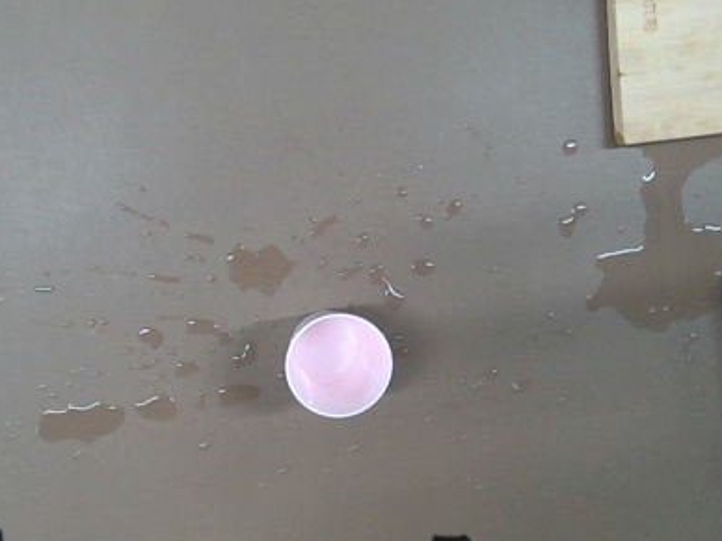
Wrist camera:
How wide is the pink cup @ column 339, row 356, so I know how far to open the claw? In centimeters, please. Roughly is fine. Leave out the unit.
8
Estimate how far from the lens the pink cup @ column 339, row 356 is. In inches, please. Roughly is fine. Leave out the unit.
23
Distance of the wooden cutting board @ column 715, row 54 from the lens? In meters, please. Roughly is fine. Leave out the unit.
0.56
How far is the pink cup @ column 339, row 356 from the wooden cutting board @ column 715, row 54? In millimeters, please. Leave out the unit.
379
